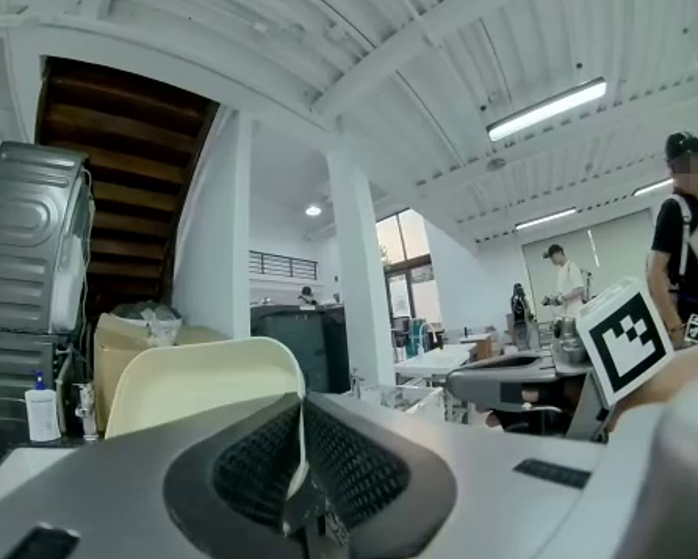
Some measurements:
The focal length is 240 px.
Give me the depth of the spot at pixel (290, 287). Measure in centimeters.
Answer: 644.4 cm
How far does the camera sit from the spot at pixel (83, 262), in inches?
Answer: 29.7 in
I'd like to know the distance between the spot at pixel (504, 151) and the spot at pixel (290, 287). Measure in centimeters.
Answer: 559.2 cm
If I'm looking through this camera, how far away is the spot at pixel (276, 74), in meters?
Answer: 1.327 m
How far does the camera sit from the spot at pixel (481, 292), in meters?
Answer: 5.598 m
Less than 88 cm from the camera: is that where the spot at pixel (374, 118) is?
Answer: No
